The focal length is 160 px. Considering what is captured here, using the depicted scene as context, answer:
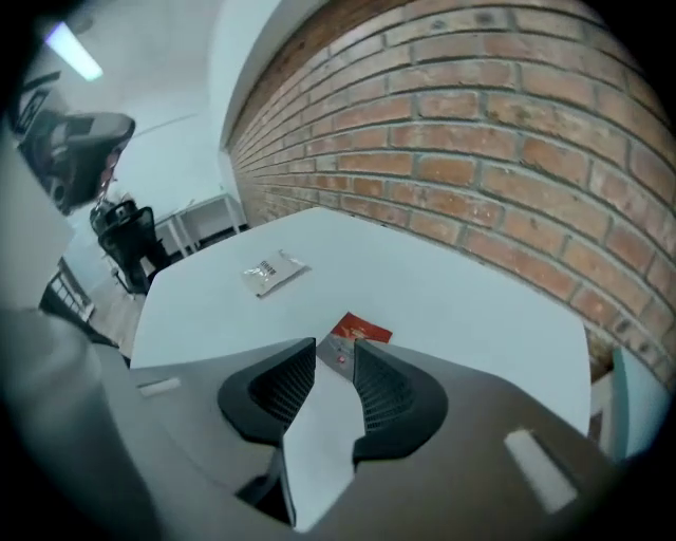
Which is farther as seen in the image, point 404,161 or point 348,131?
point 348,131

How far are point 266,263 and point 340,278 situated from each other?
5.61 inches

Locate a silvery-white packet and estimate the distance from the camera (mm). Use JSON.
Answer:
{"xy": [274, 272], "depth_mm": 262}

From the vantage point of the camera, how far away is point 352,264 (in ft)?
0.906

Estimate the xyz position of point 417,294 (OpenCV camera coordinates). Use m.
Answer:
(0.115, 0.040, 0.208)

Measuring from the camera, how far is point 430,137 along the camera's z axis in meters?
0.214

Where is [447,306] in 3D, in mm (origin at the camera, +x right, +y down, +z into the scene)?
(148, 55, 184)

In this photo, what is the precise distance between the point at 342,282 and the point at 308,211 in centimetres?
39.2

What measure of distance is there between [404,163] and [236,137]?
74.11 inches

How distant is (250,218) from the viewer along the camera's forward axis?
2022 millimetres

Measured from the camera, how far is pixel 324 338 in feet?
0.555

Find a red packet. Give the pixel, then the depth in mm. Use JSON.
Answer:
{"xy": [360, 330], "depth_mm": 174}

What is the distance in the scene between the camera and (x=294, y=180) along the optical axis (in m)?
0.657

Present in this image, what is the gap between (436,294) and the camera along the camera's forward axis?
203mm

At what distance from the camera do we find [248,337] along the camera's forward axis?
0.172m

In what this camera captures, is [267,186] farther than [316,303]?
Yes

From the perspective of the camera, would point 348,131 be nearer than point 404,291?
No

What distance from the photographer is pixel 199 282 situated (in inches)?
10.34
